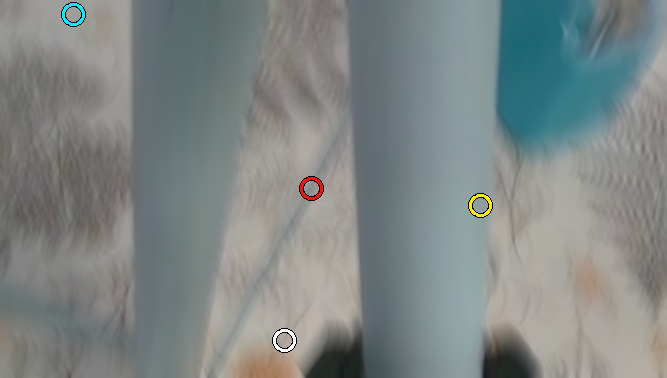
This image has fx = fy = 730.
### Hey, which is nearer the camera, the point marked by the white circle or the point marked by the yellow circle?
Should be the point marked by the yellow circle.

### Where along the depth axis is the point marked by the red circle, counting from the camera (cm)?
It's about 33.6 centimeters away.

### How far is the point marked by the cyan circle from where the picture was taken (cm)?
It's 36.4 centimeters away.

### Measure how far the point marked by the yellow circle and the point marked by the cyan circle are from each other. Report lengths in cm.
They're about 33.5 centimeters apart.

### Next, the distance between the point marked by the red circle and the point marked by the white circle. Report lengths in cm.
roughly 7.0 centimeters

